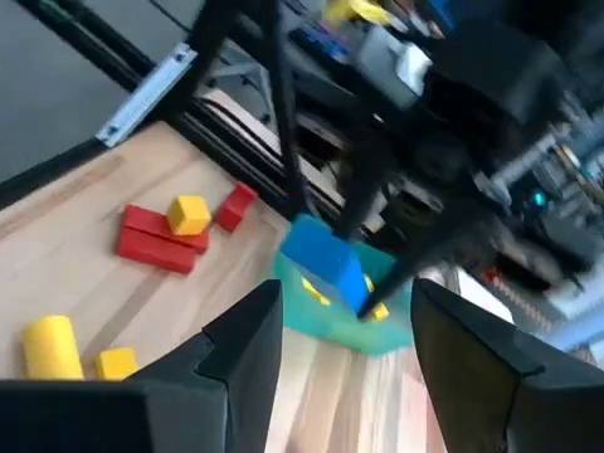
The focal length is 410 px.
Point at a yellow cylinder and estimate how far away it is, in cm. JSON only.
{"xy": [50, 344], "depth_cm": 27.5}
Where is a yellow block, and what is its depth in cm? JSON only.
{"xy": [188, 213], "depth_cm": 39.5}
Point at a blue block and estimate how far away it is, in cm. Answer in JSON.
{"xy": [324, 257], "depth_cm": 18.4}
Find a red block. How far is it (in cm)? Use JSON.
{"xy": [142, 219], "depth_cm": 40.0}
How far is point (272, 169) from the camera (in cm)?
59.4
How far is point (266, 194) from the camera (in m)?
0.57
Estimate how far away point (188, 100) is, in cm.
53.2
